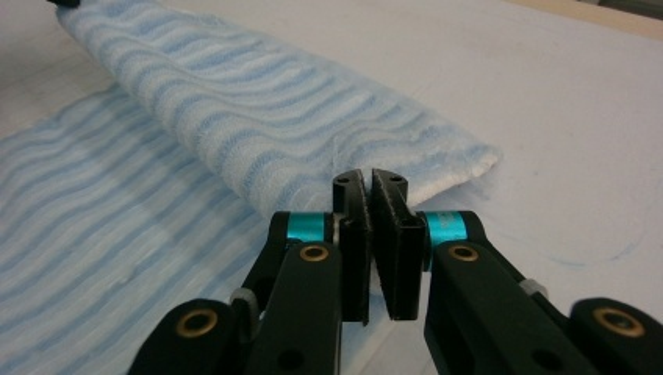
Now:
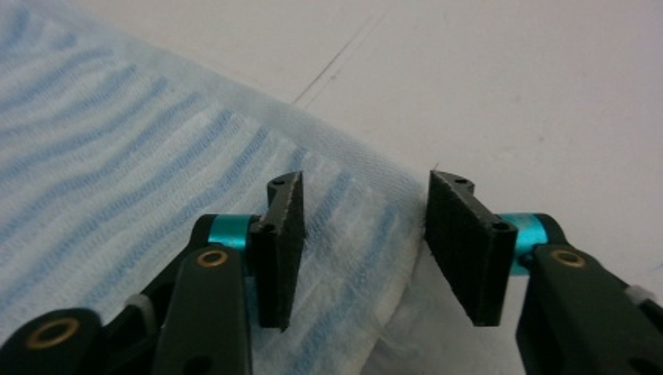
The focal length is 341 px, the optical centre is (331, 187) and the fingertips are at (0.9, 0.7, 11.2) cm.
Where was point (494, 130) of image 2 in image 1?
[502, 165]
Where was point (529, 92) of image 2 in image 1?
[529, 143]
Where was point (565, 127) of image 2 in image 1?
[553, 167]
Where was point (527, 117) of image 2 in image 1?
[527, 159]
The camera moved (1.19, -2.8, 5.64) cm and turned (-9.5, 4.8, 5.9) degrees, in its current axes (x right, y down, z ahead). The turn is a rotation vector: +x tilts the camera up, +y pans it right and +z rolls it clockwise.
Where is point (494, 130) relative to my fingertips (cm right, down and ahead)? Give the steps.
In image 1: (502, 165)
Lens distortion: small
Without the rotation = (502, 165) rotated by (9.5, -4.8, -5.9) degrees = (466, 93)
Parallax in y = 93 - 130 = -37 px
Pixels from centre = 93 - 187 = -94 px
Depth = (focal length * move down - pixels from centre * move ahead) / parallax = (341 * (-2.8) - (-94) * 5.64) / (-37) = (-954.8 - (-530.16)) / (-37) = -424.64 / (-37) = 11.5 cm
Right of the camera = (x - centre x) * depth / focal length = (494 - 331) * 11.5 / 341 = 5.5 cm
Down from the camera = (y - centre y) * depth / focal length = (130 - 187) * 11.5 / 341 = -1.9 cm
From the fingertips = (right, down, depth) - fingertips = (5.5, -1.9, 11.5) - (0.9, 0.7, 11.2) = (4.6, -2.6, 0.3) cm
Between the fingers? no
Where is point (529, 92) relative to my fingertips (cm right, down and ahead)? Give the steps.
In image 1: (529, 143)
Lens distortion: small
Without the rotation = (529, 143) rotated by (9.5, -4.8, -5.9) degrees = (491, 68)
Parallax in x = 491 - 529 = -38 px
Pixels from centre = 491 - 331 = 160 px
Depth = (focal length * move right - pixels from centre * move ahead) / parallax = (341 * 1.19 - 160 * 5.64) / (-38) = (405.79 - 902.4) / (-38) = -496.61 / (-38) = 13.1 cm
Right of the camera = (x - centre x) * depth / focal length = (529 - 331) * 13.1 / 341 = 7.6 cm
Down from the camera = (y - centre y) * depth / focal length = (92 - 187) * 13.1 / 341 = -3.6 cm
From the fingertips = (right, down, depth) - fingertips = (7.6, -3.6, 13.1) - (0.9, 0.7, 11.2) = (6.7, -4.3, 1.9) cm
Between the fingers? no
